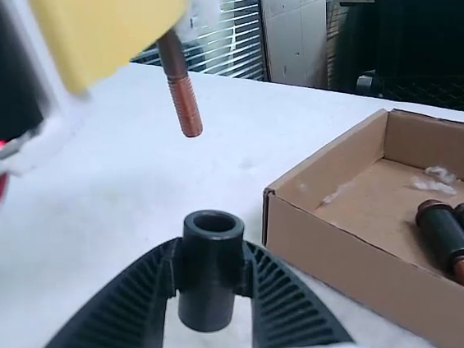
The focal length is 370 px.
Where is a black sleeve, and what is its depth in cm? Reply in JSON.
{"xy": [209, 263], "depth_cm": 12.2}
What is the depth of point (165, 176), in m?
0.309
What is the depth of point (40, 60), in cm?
9.6
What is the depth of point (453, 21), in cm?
60.1
